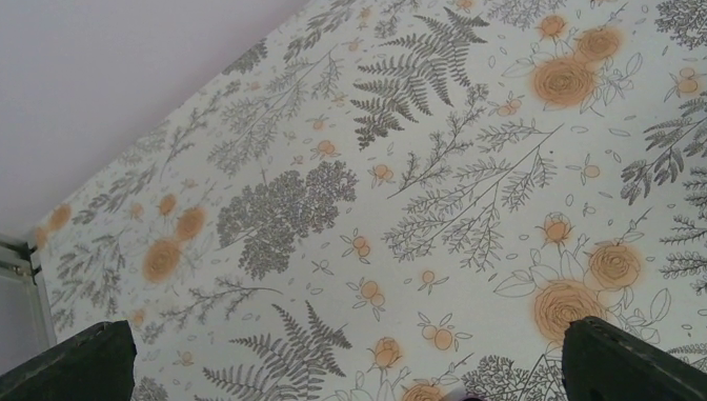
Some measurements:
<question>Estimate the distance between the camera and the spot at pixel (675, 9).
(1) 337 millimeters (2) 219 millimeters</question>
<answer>1</answer>
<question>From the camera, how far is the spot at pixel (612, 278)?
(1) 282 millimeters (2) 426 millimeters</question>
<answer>1</answer>
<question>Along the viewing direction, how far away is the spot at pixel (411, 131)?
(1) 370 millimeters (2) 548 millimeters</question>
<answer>1</answer>
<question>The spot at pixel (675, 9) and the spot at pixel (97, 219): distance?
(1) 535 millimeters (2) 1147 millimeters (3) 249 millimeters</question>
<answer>1</answer>
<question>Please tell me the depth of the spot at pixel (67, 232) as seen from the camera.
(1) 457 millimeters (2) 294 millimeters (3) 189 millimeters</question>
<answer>1</answer>
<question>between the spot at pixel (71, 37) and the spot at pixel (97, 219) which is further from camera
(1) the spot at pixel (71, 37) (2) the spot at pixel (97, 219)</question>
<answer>2</answer>
